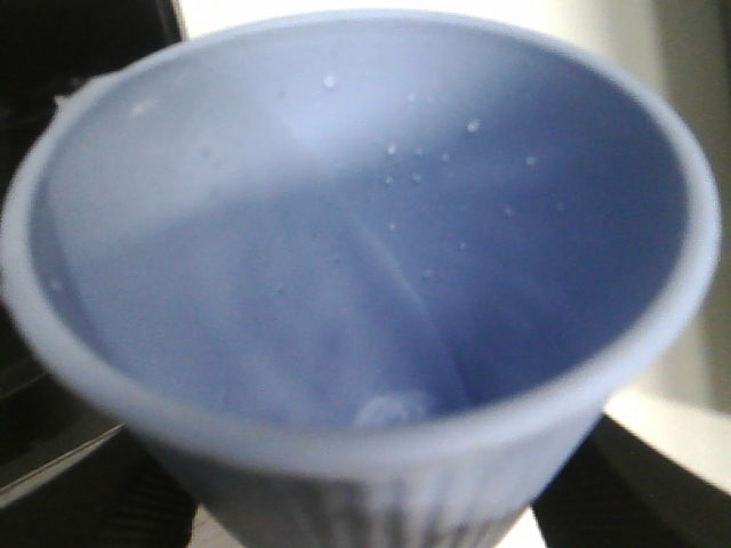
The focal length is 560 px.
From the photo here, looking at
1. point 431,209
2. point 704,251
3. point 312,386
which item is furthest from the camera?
point 312,386

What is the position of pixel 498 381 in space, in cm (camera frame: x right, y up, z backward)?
(2.8, -2.6, -12.2)

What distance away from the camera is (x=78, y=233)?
0.078m

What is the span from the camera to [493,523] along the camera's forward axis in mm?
77

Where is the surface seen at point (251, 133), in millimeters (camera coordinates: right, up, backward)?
(-22, 24, -102)

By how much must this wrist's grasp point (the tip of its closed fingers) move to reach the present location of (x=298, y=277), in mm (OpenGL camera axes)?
(-17, 28, -9)

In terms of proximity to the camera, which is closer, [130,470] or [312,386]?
[130,470]

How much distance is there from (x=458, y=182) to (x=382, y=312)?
0.136ft

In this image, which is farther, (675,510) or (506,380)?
(506,380)

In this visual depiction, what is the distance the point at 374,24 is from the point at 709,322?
0.981 ft

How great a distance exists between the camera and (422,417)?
146 mm

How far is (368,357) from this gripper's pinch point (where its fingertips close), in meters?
0.026

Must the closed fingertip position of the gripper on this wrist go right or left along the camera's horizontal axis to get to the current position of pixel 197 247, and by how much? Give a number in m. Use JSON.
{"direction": "left", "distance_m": 0.033}

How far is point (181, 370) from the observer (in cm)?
10.2

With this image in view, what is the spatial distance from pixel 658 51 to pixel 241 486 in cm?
32.4

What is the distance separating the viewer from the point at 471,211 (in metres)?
0.109

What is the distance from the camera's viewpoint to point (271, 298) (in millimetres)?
123

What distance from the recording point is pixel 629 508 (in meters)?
0.068

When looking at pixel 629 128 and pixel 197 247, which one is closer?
pixel 629 128

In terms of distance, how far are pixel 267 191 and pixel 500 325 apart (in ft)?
0.178

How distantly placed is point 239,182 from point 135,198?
0.021 m

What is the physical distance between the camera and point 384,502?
56mm

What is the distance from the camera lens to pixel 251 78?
0.098 m

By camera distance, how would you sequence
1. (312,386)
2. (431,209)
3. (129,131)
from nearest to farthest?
(129,131) < (431,209) < (312,386)

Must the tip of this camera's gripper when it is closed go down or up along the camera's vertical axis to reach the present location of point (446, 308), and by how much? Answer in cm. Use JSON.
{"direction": "up", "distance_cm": 2.1}

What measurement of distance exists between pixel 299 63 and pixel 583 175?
2.04 inches

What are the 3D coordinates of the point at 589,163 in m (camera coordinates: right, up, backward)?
(0.031, 0.014, -0.080)
